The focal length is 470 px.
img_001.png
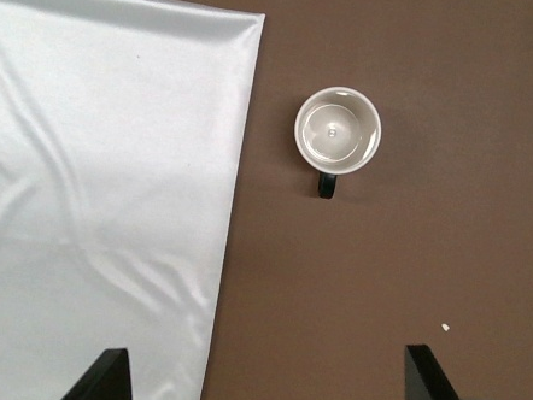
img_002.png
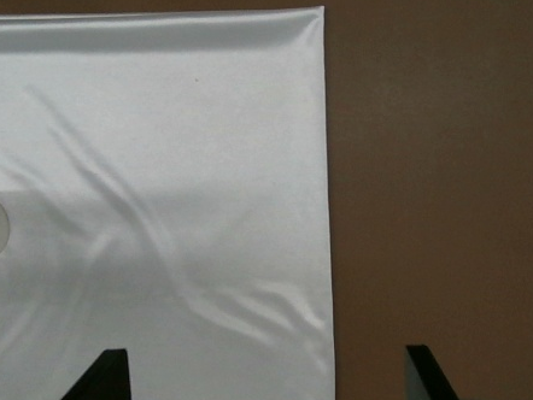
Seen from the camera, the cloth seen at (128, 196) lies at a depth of 56.3 cm.
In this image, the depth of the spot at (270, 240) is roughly 56.0 cm.
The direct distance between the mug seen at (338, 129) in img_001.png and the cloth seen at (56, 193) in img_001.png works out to 37.1 cm.
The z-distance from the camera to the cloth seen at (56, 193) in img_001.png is 61.7 cm.
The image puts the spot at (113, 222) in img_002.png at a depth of 56.8 cm.
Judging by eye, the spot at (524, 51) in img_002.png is 51.7 cm from the camera.
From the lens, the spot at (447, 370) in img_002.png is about 56.7 cm away.
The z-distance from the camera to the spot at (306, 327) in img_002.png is 56.8 cm.
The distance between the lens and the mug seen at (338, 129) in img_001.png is 58.4 cm.
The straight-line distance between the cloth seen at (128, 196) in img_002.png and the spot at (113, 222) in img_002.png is 3.6 cm.
